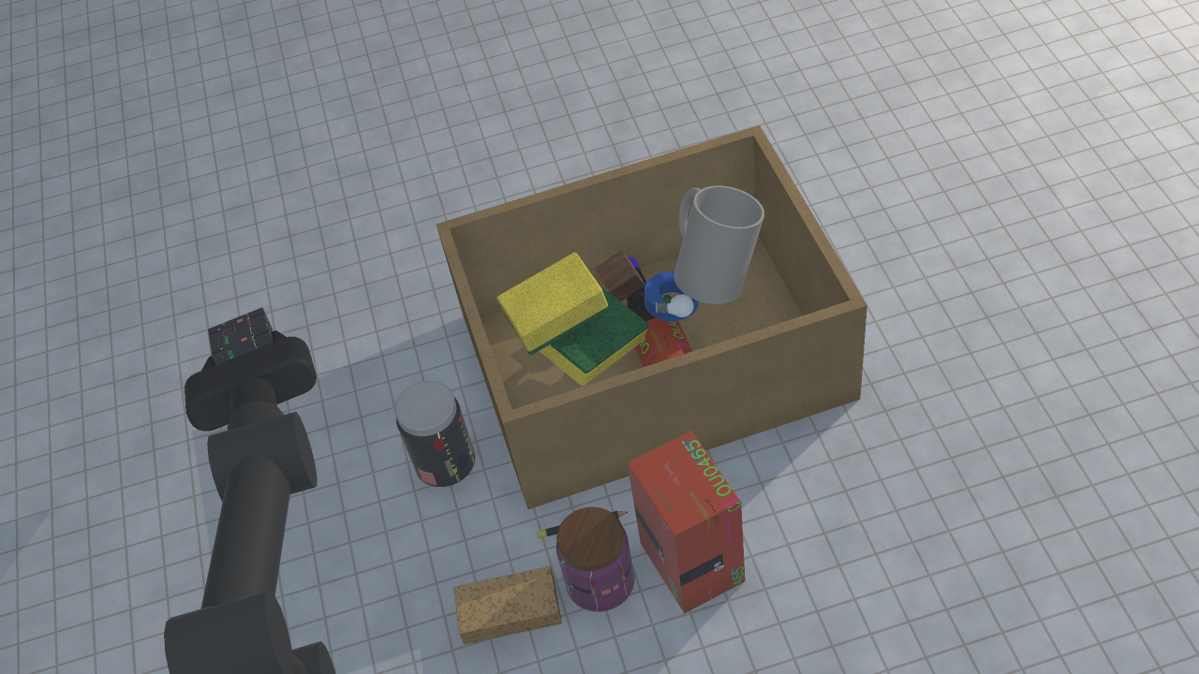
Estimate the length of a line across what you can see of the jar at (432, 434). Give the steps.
Real size ≈ 6.8 cm
Opposite edges: (405, 444), (464, 424)
Apparent size = √((464 − 405)² + (444 − 424)²) = 62 px
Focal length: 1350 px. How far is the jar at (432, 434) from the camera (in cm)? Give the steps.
Depth = focal length × real size / apparent size = 1350 × 6.8 / 62 = 148.1 cm
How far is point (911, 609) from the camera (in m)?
1.380
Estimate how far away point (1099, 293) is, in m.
1.603
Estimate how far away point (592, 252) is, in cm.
165.4
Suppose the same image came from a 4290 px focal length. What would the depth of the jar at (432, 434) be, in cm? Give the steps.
Depth = focal length × real size / apparent size = 4290 × 6.8 / 62 = 470.5 cm
